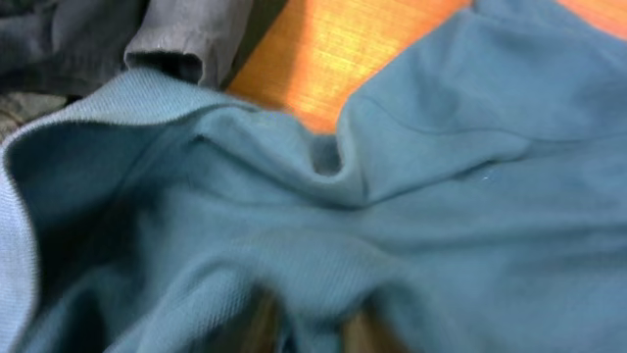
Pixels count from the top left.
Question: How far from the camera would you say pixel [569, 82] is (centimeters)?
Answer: Approximately 23.0 centimeters.

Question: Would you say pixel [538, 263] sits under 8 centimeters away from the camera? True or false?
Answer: false

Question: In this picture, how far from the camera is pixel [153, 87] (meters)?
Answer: That's 0.126 meters.

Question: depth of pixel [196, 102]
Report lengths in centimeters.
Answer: 13.3 centimeters.

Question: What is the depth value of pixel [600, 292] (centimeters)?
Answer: Roughly 17.3 centimeters.

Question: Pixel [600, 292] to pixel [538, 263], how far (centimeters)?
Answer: Roughly 3.4 centimeters in a straight line.

